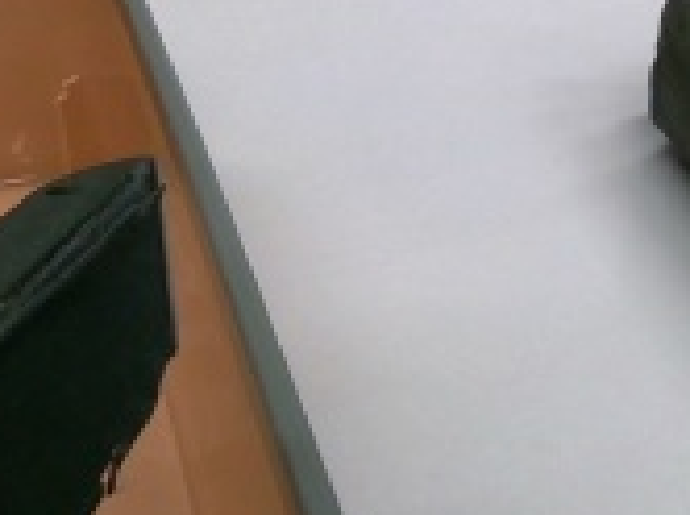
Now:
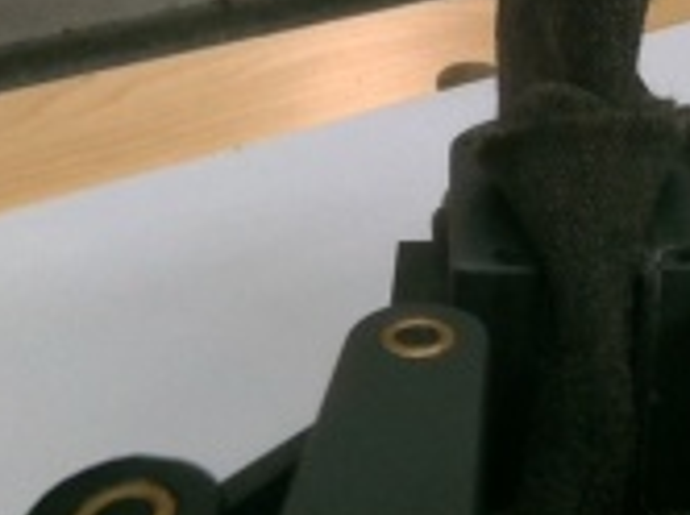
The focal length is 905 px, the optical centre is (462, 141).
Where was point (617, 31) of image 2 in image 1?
moved
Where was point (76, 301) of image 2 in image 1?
out of view
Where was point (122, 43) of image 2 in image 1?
hidden
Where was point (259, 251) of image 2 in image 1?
out of view
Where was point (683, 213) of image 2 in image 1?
on the gripper
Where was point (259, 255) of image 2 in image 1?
out of view
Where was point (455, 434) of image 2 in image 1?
on the gripper
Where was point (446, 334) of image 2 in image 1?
on the gripper
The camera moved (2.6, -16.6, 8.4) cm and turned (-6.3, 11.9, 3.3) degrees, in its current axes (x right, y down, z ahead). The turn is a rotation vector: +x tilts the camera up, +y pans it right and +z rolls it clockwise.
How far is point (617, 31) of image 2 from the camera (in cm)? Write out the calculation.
Match in image 1: it moved, so can't triangulate
Depth by eye ≈ 11.2 cm
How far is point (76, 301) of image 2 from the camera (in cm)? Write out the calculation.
Match in image 1: out of view, so can't triangulate
Depth by eye ≈ 31.5 cm
